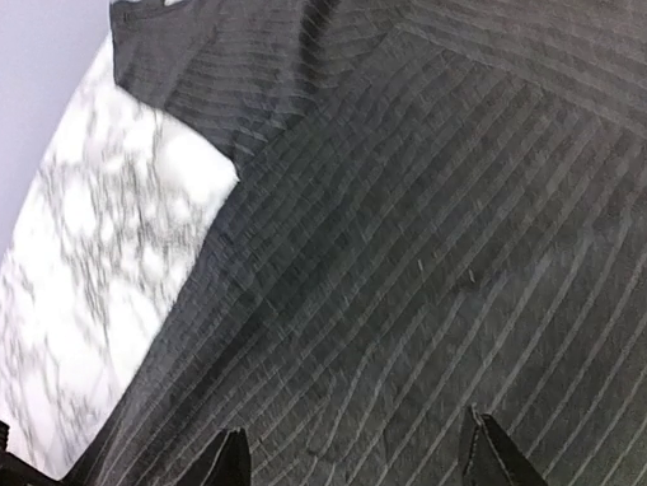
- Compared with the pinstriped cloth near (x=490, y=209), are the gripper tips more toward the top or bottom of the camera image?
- Bottom.
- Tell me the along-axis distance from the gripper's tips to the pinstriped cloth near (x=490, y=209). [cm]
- 11cm.
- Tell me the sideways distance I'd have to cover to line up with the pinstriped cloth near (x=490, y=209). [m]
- 0.07m right.
